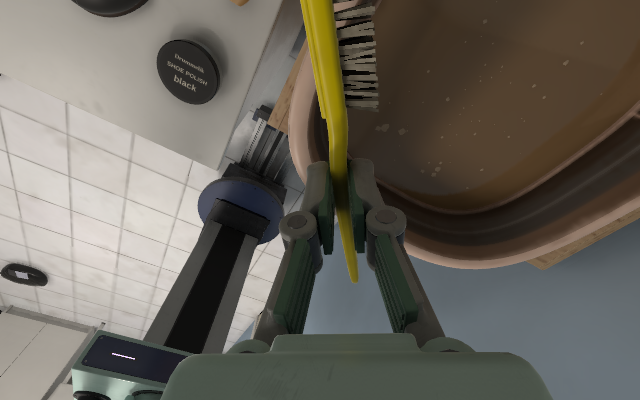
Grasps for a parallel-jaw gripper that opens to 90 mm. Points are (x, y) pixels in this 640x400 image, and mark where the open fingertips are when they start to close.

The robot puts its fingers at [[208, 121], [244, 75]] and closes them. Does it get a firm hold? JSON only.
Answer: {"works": false, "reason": "slips"}

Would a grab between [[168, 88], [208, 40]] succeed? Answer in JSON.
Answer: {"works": true}

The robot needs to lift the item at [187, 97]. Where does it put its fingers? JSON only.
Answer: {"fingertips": [[168, 33], [215, 103]]}

